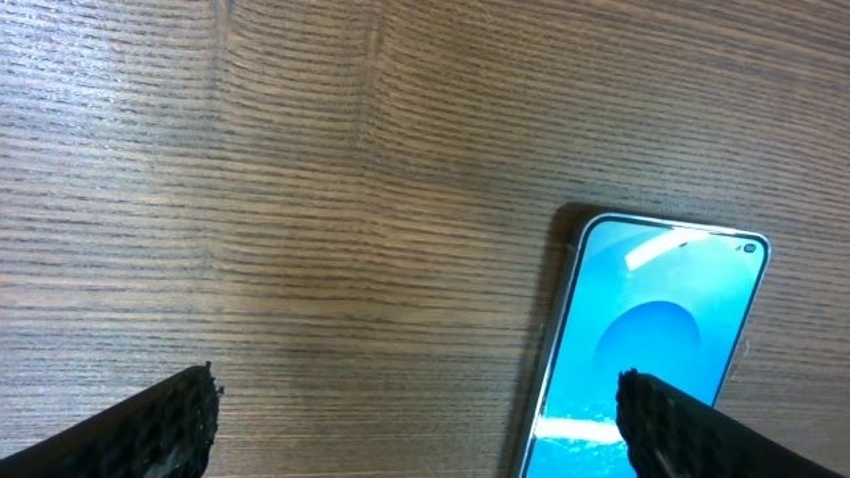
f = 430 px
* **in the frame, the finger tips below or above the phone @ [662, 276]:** below
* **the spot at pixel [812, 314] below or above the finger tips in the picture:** above
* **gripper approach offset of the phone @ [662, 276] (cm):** 4.8
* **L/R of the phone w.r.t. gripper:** right
